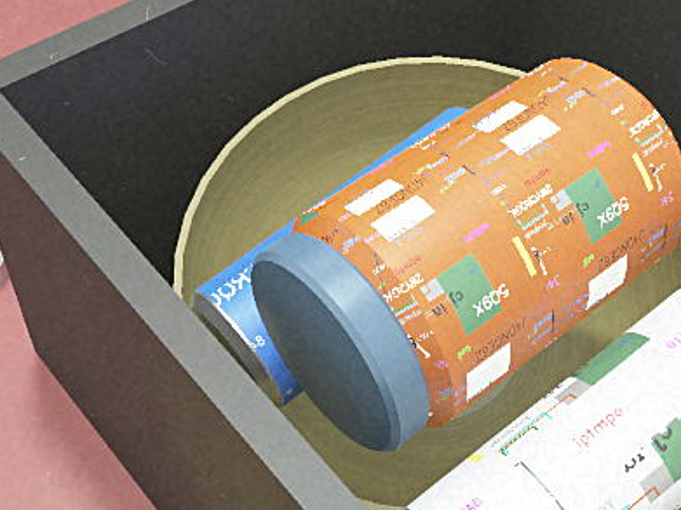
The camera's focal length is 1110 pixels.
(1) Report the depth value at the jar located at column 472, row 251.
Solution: 320 mm
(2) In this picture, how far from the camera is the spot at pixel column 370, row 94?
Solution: 473 mm
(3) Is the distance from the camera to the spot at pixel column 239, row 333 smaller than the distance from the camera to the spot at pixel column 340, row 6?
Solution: yes
